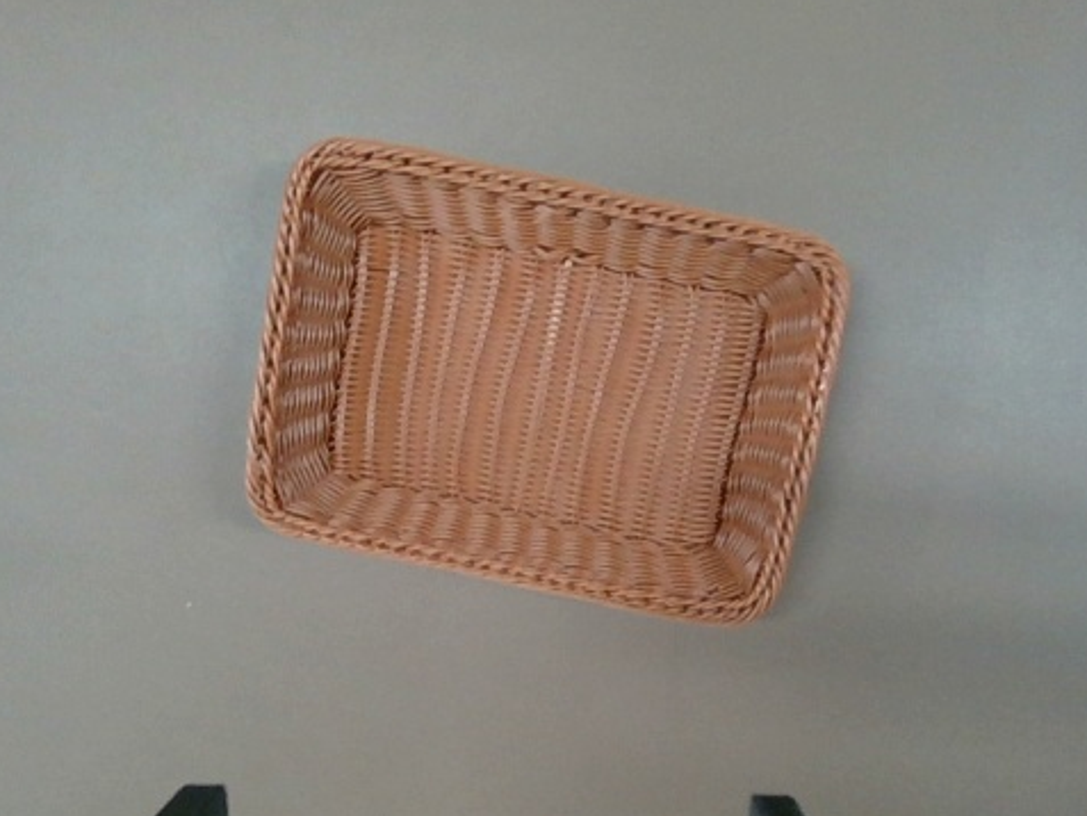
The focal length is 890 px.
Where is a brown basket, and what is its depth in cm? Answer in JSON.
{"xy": [545, 384], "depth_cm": 59.8}
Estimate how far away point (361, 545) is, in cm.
56.6
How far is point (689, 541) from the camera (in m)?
0.613
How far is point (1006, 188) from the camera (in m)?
0.574
